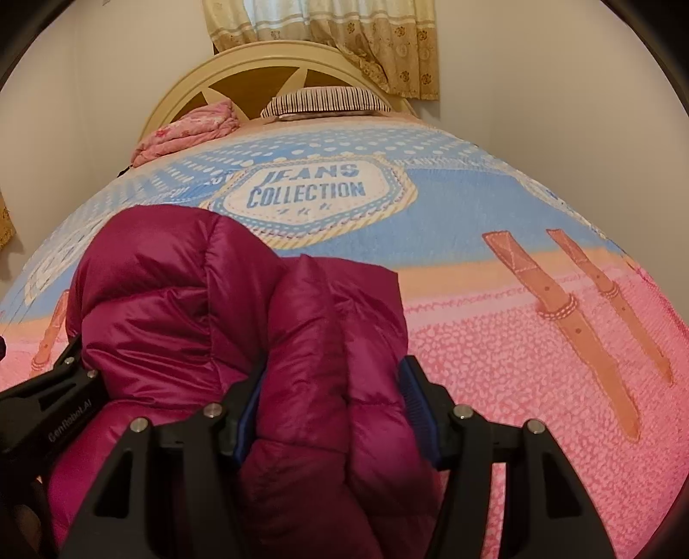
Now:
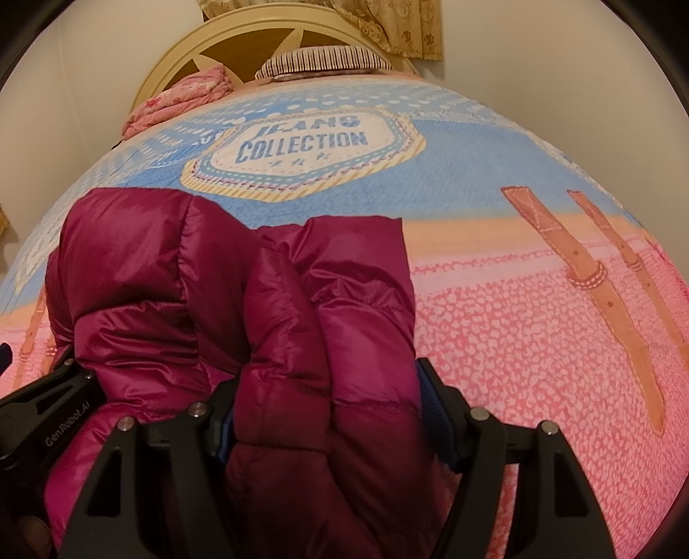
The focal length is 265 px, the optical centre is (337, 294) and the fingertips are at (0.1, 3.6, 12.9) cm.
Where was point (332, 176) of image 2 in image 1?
[333, 227]
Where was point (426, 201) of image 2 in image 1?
[414, 250]
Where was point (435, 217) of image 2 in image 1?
[422, 265]
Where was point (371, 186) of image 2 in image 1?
[367, 237]
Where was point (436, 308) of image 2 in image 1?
[417, 341]
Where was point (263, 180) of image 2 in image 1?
[272, 227]
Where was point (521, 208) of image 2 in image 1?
[499, 252]
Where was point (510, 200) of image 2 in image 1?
[489, 245]
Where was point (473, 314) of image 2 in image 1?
[449, 345]
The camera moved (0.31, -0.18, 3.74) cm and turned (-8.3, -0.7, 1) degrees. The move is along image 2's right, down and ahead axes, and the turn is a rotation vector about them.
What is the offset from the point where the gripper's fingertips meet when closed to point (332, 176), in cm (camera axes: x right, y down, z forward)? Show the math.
In image 1: (333, 227)
Lens distortion: small
Corrected for the turn = (333, 227) rotated by (8.3, 0.7, -1) degrees = (335, 184)
Disparity in y = 184 − 176 = 8 px, too small to triangulate
Depth by eye ≈ 24.2 cm
Right of the camera ≈ -0.5 cm
Down from the camera ≈ -11.6 cm
From the fingertips = (right, down, depth) − fingertips = (-0.5, -11.6, 24.2) − (0.1, 3.6, 12.9) = (-0.6, -15.2, 11.3) cm
Between the fingers? no
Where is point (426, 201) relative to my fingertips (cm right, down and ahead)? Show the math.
In image 1: (414, 250)
Lens distortion: small
Corrected for the turn = (414, 250) rotated by (8.3, 0.7, -1) degrees = (419, 208)
Disparity in x = 419 − 426 = -7 px, too small to triangulate
Depth by eye ≈ 20.6 cm
Right of the camera ≈ 7.5 cm
Down from the camera ≈ -7.9 cm
From the fingertips = (right, down, depth) − fingertips = (7.5, -7.9, 20.6) − (0.1, 3.6, 12.9) = (7.4, -11.5, 7.7) cm
Between the fingers? no
